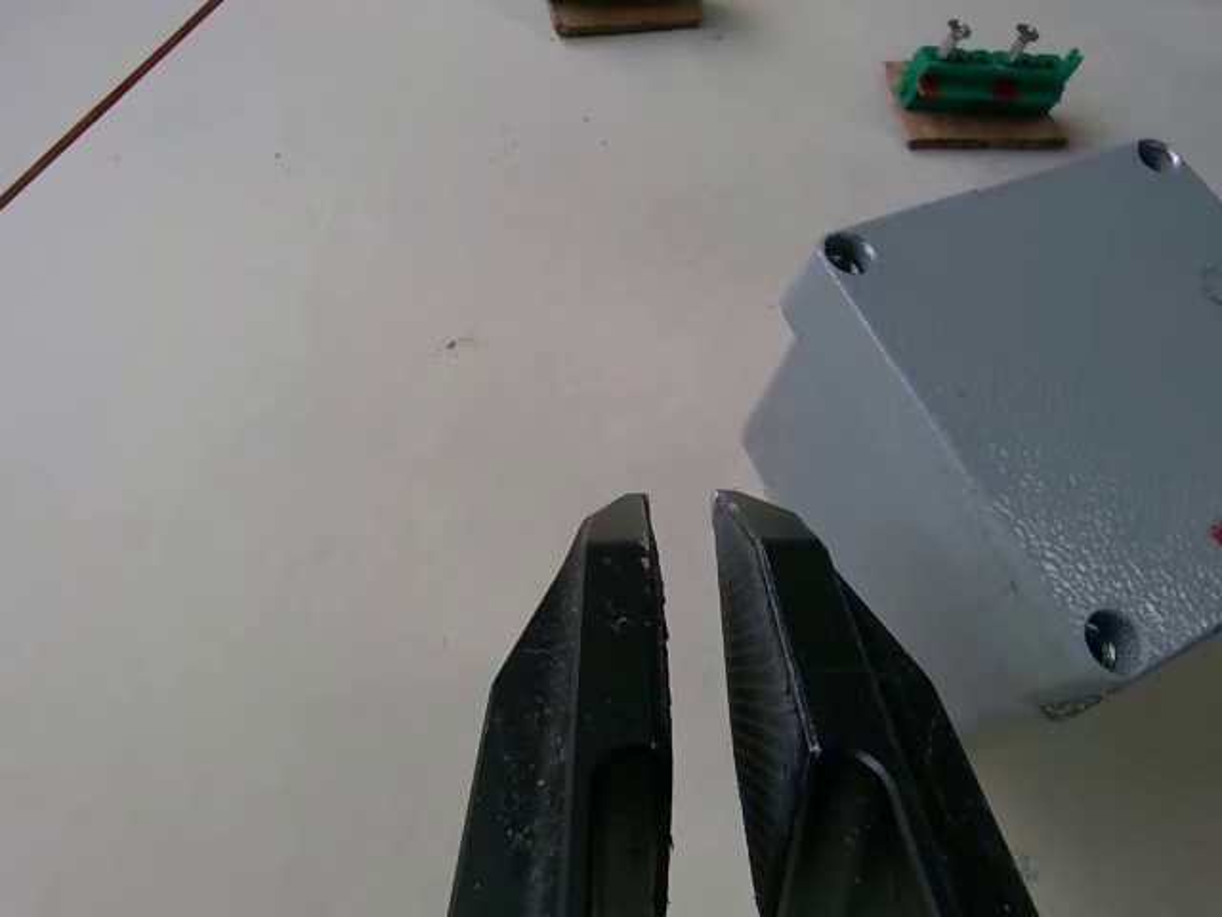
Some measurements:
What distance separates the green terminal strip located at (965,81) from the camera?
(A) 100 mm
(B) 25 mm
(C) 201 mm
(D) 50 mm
(C)
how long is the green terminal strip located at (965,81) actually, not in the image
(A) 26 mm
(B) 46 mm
(B)
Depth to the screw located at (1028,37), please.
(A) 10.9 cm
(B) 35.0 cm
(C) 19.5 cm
(C)
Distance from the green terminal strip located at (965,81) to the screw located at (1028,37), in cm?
1.7 cm
